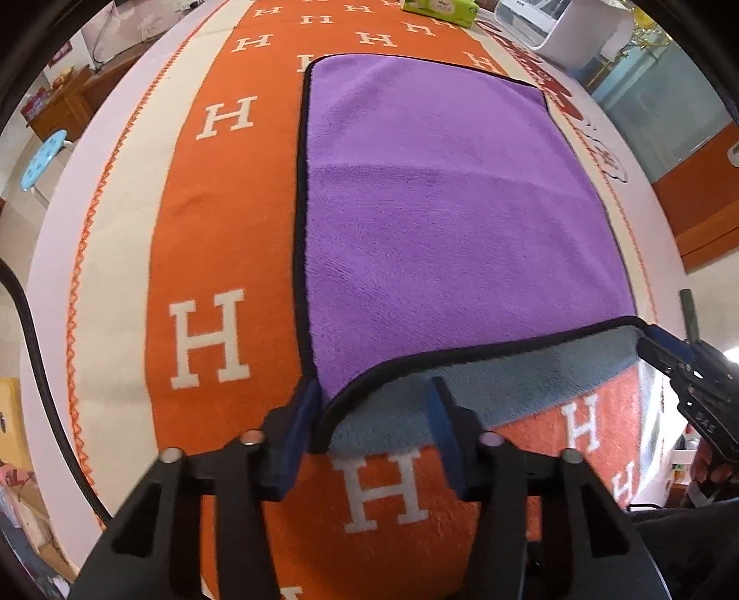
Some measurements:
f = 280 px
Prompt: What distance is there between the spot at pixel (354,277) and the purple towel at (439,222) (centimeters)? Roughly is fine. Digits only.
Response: 6

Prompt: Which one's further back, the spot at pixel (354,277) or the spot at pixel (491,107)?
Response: spot at pixel (491,107)

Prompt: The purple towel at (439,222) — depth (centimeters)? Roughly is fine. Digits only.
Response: 16

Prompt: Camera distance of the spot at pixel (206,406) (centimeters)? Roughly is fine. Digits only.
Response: 12

